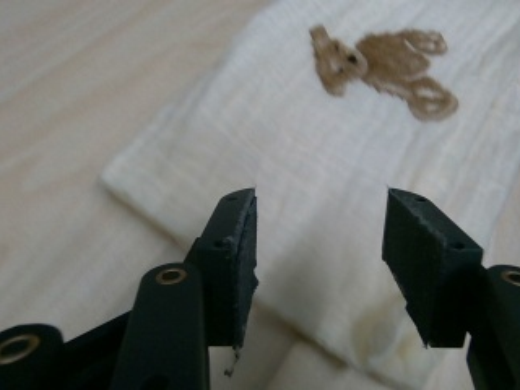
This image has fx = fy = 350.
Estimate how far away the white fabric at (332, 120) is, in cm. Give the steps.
Physical size ≈ 15.3 cm
Opposite edges: (216, 68), (504, 198)
Size in pixels = √((504 - 216)² + (198 - 68)²) = 316 px
Depth = focal length · physical size / size in pixels = 350 · 15.3 / 316 = 16.9 cm
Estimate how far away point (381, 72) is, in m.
0.189
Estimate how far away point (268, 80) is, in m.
0.177
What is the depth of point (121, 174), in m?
0.147
